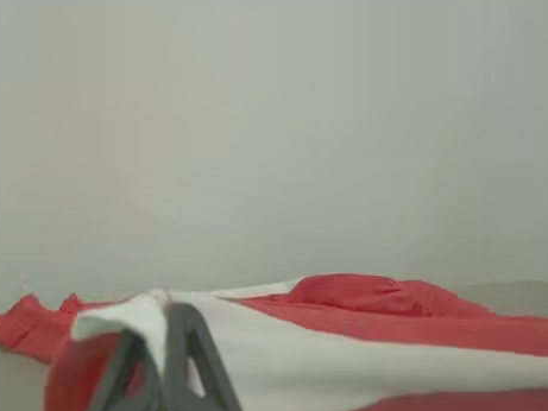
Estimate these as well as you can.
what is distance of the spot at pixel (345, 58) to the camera Depth: 58.5 centimeters.
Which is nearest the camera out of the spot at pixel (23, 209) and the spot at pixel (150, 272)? the spot at pixel (23, 209)
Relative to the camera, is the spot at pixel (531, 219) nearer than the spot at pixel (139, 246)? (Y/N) N
